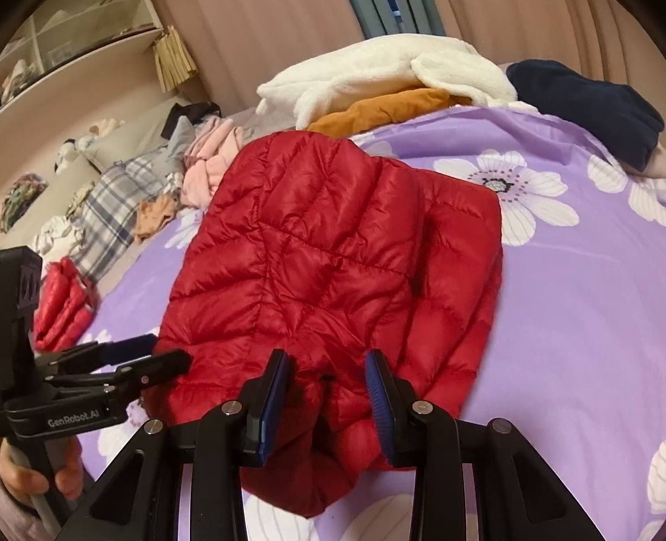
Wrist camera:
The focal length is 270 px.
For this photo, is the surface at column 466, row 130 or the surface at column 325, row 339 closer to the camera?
The surface at column 325, row 339.

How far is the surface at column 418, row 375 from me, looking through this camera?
12.6 cm.

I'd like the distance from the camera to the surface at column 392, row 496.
10.6 cm.

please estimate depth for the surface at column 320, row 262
13.6 cm.

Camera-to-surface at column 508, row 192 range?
26.0 cm.

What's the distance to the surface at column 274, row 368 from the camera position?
9.4 cm.

